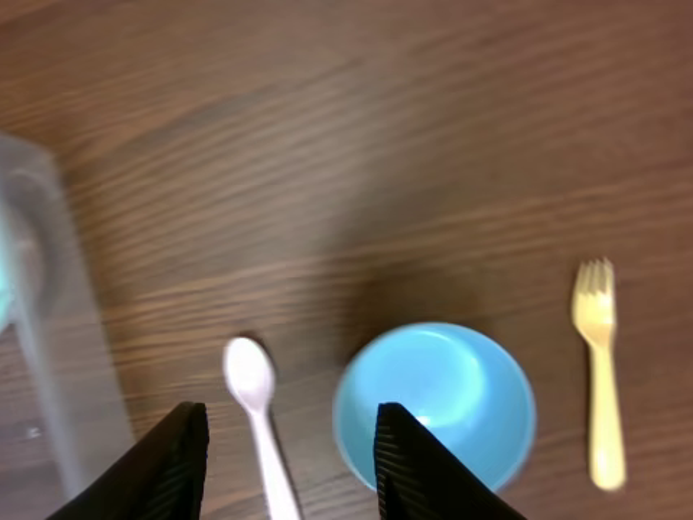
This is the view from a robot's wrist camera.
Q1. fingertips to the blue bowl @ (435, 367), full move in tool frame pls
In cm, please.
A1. The hand-frame displacement from the fingertips to the blue bowl @ (435, 367) is 10.6 cm to the right, 13.4 cm down and 19.5 cm forward.

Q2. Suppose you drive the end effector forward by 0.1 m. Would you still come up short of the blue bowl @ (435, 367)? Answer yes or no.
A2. yes

